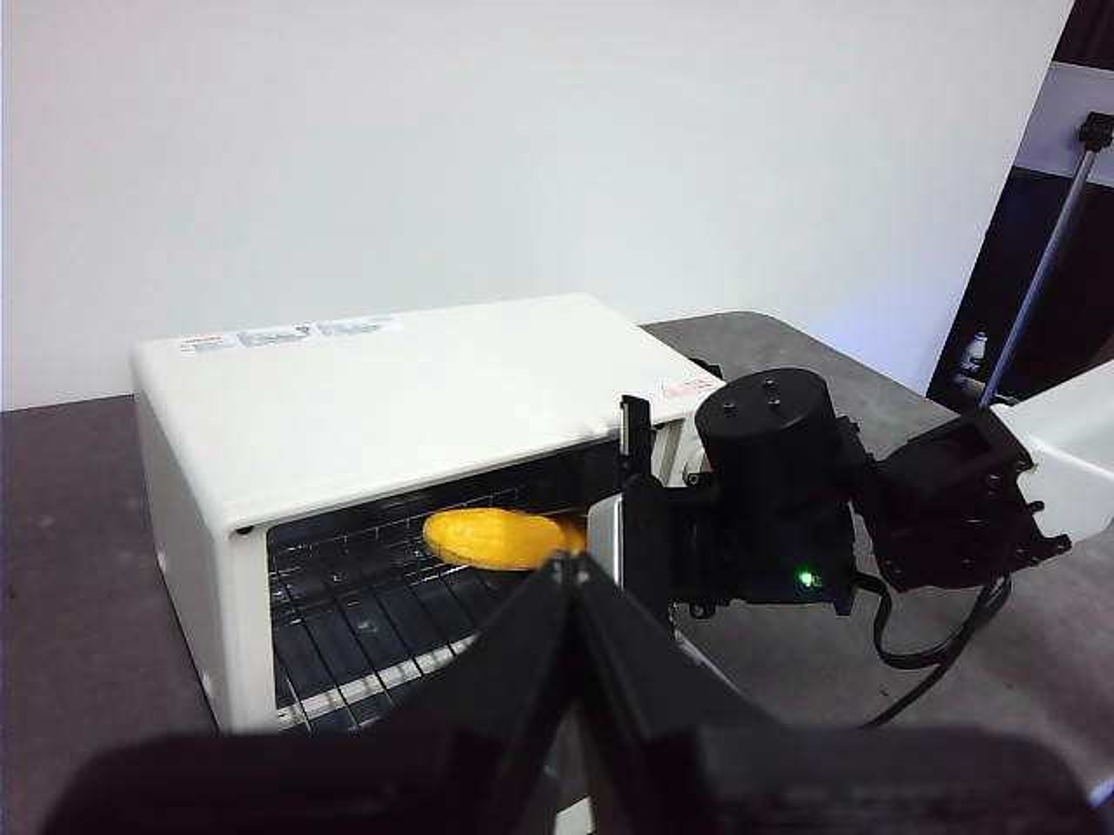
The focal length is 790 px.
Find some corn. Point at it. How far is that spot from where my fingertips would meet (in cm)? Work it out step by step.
Where the fingertips would meet: pixel (576, 608), depth ≈ 12.3 cm
Corn: pixel (496, 538), depth ≈ 45.7 cm
Forward = object depth - fingertip depth = 45.7 - 12.3 = 33.4 cm
Right of the fingertips ≈ -4.3 cm
Down from the fingertips ≈ 4.0 cm
Straight-line distance = √(forward² + right² + down²) = √(33.4² + (-4.3)² + 4.0²) = 33.9 cm
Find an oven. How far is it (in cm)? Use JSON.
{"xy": [420, 392], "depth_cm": 48.8}
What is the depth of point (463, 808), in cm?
5.9
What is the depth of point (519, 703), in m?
0.083
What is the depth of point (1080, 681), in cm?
64.9
